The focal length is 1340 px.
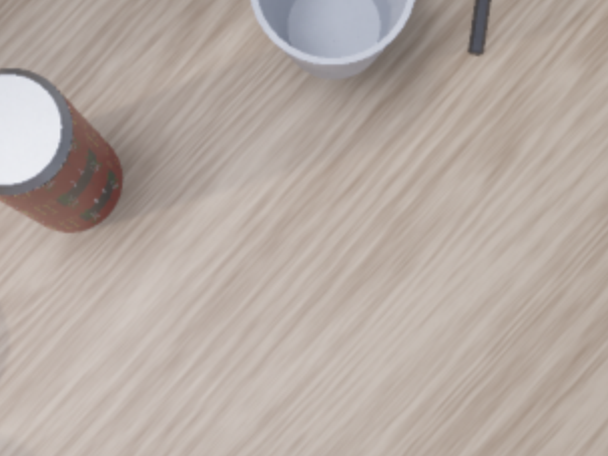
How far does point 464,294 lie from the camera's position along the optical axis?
66.5 centimetres

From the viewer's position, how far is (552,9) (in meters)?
0.681

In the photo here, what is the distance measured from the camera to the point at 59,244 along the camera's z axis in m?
0.674

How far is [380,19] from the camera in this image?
67.8 centimetres

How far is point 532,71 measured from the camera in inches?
26.68

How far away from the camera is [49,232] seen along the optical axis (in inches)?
26.57
